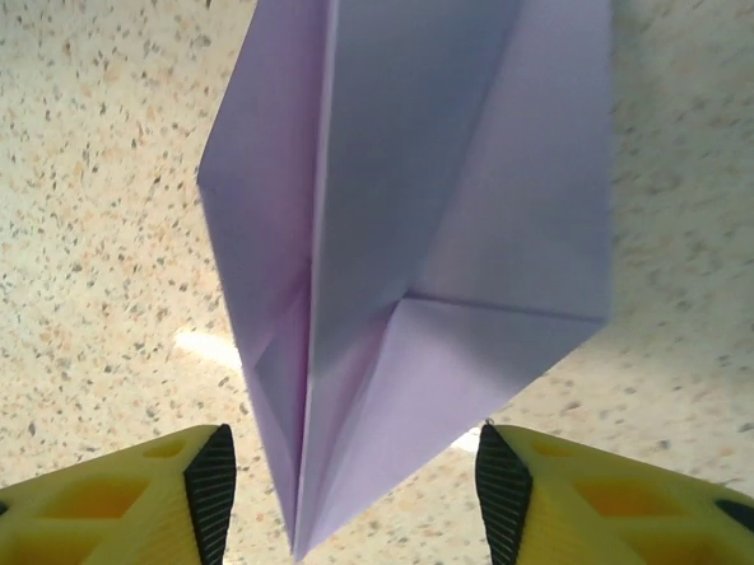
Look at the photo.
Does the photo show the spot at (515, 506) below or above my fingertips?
Below.
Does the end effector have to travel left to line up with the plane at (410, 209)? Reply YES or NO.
NO.
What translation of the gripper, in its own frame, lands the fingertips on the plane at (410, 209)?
Right 1.5 cm, up 2.5 cm, forward 6.2 cm.
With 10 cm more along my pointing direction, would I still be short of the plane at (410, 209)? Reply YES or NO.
NO.
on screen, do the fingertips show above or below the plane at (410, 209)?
Below.
